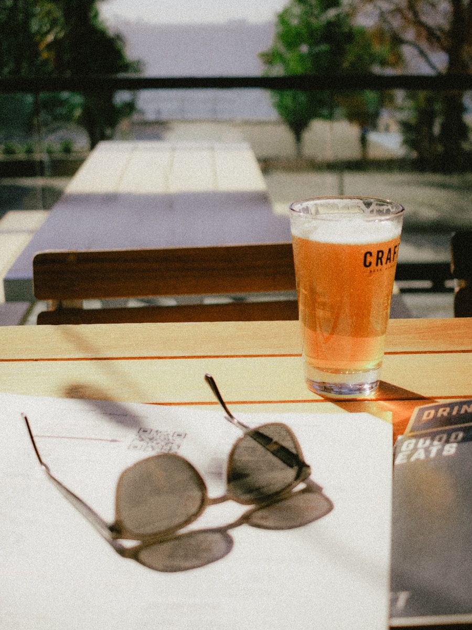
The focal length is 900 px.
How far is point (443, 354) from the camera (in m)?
0.75
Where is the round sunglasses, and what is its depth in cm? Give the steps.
Position in the image: (186, 497)
Endpoints: (91, 523), (308, 475)
Apparent size = sqrt((308 - 91)^2 + (523 - 475)^2) = 222 px
Actual size ≈ 13.4 cm
Depth = focal length * actual size / apparent size = 900 * 13.4 / 222 = 54.3 cm
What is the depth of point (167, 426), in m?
0.63
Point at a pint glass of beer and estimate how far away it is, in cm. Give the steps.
Position in the image: (345, 287)
Endpoints: (341, 397), (346, 197)
Apparent size = sqrt((346 - 341)^2 + (397 - 197)^2) = 200 px
Actual size ≈ 14.5 cm
Depth = focal length * actual size / apparent size = 900 * 14.5 / 200 = 65.2 cm
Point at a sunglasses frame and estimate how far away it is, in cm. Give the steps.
Position in the image: (167, 535)
Endpoints: (82, 513), (308, 465)
Apparent size = sqrt((308 - 82)^2 + (513 - 465)^2) = 231 px
Actual size ≈ 13.9 cm
Depth = focal length * actual size / apparent size = 900 * 13.9 / 231 = 54.2 cm
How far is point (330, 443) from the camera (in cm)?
60.4
